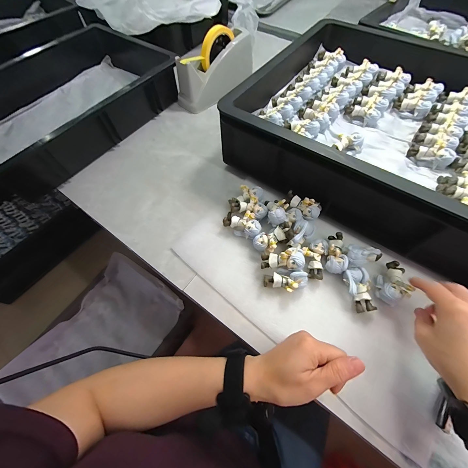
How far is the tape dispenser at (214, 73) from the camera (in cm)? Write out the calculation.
Edges: (178, 97), (252, 37)
True size ≈ 22.9 cm
Size in the image = √((252 - 178)² + (97 - 37)²) = 95 px
Focal length ≈ 230 px
Distance from the camera = focal length × true size / size in the image = 230 × 22.9 / 95 = 55.4 cm
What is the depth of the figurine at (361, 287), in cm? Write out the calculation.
Edges: (353, 266), (365, 311)
True size ≈ 6.7 cm
Size in the image = √((365 - 353)² + (311 - 266)²) = 47 px
Distance from the camera = focal length × true size / size in the image = 230 × 6.7 / 47 = 32.8 cm
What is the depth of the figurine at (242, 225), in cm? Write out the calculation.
Edges: (223, 225), (260, 225)
True size ≈ 6.3 cm
Size in the image = 260 - 223 = 37 px
Distance from the camera = focal length × true size / size in the image = 230 × 6.3 / 37 = 39.2 cm
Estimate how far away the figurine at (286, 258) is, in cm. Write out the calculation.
Edges: (261, 262), (305, 262)
True size ≈ 6.5 cm
Size in the image = 305 - 261 = 44 px
Distance from the camera = focal length × true size / size in the image = 230 × 6.5 / 44 = 34.0 cm
